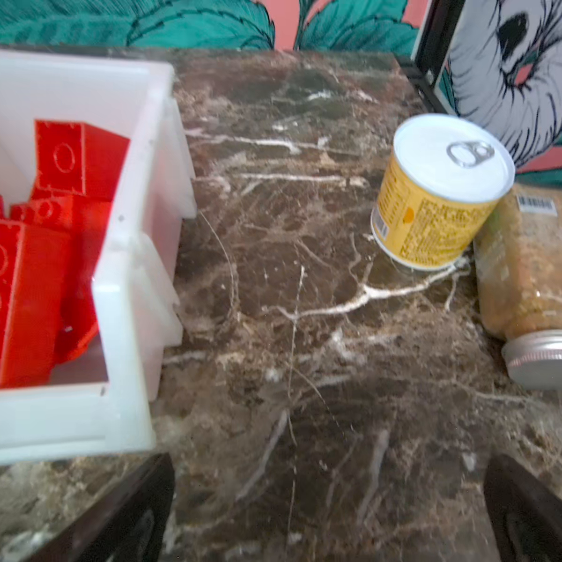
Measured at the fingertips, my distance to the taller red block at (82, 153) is 0.173 m.
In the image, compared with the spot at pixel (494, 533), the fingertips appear higher.
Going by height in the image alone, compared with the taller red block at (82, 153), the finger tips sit lower.
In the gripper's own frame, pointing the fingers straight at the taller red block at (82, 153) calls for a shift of 0.116 m to the left and 0.075 m up.
